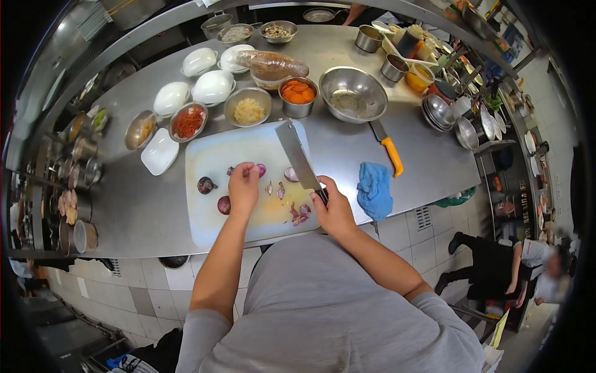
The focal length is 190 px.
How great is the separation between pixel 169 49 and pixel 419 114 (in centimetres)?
243.8

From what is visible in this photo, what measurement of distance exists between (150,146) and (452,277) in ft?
8.563

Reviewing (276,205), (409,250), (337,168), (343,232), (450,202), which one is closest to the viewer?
(343,232)

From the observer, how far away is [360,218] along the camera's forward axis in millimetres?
568

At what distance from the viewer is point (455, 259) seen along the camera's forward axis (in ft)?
4.635

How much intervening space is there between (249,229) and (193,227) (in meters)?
0.173

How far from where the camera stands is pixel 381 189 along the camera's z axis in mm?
545

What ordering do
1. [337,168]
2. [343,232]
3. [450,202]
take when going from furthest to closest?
[450,202] → [337,168] → [343,232]

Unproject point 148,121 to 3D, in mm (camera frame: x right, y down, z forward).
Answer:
(-545, -251, 526)

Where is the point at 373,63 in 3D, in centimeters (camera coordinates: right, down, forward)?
(43.4, -68.7, 82.0)

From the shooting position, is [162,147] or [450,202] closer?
[162,147]

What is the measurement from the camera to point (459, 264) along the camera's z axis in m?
1.383

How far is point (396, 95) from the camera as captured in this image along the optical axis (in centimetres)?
69.7

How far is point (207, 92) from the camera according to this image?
570 millimetres

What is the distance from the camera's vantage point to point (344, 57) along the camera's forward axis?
706mm

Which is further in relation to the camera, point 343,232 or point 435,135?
point 435,135

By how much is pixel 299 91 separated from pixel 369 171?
34.1cm

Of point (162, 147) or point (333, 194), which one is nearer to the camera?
point (333, 194)

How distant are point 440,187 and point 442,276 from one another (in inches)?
60.30

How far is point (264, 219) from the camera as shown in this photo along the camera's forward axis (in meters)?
0.526

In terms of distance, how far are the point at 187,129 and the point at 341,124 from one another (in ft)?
1.803

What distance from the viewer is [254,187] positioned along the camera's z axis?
439mm

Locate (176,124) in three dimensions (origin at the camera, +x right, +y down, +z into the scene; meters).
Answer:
(-0.428, -0.233, 0.570)
